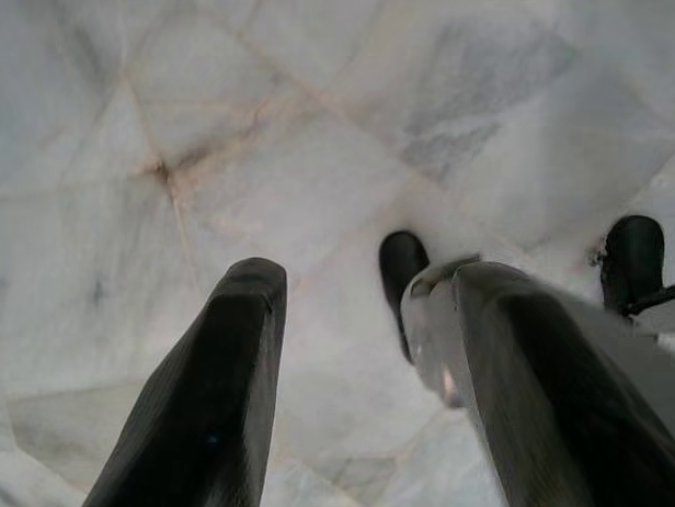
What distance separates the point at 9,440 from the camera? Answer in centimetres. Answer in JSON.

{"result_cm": 74.0}

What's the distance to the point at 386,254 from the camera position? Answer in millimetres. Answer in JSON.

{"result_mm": 618}

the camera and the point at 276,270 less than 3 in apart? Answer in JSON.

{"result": false}

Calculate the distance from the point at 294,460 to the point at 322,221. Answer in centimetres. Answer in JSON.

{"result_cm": 36.9}

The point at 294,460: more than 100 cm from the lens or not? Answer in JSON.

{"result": false}

